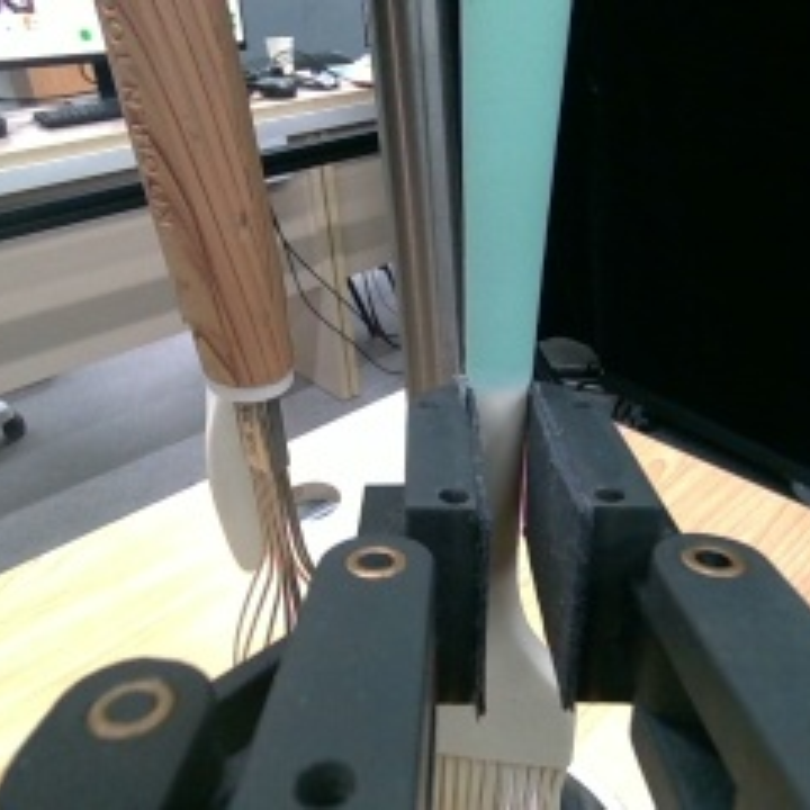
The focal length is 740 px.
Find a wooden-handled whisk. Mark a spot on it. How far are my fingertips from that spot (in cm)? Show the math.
Where the fingertips would meet: at (485, 453), depth ~ 11.4 cm
Wooden-handled whisk: at (177, 65), depth ~ 10.3 cm
Ahead = object depth - fingertip depth = 10.3 - 11.4 = -1.1 cm
Right of the fingertips ~ -4.4 cm
Down from the fingertips ~ -5.6 cm
Total distance = sqrt(ahead**2 + right**2 + down**2) = sqrt((-1.1)**2 + (-4.4)**2 + (-5.6)**2) = 7.2 cm
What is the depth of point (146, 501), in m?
1.522
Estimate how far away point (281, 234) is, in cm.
155.7
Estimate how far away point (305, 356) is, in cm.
185.6
